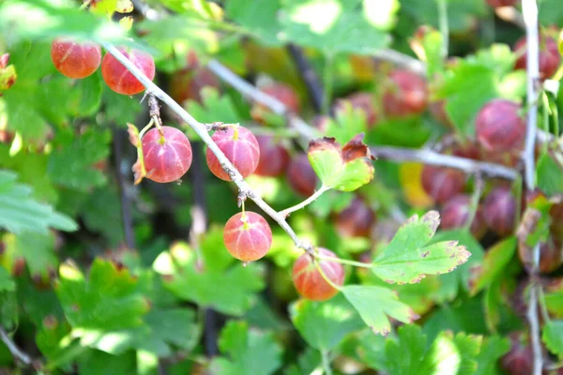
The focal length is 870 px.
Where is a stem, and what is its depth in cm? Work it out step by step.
Location: (209, 143)
Edges: (106, 42), (309, 250)
Apparent size = sqrt((309 - 106)^2 + (250 - 42)^2) = 291 px
True size ≈ 7.6 cm
Depth = focal length * true size / apparent size = 870 * 7.6 / 291 = 22.7 cm
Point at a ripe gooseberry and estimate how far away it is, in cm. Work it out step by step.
Location: (166, 154)
Edges: (165, 127), (166, 182)
Apparent size = sqrt((166 - 165)^2 + (182 - 127)^2) = 55 px
True size ≈ 1.5 cm
Depth = focal length * true size / apparent size = 870 * 1.5 / 55 = 23.7 cm
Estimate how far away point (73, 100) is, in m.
0.299
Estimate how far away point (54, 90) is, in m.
0.301
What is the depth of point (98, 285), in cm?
31.6
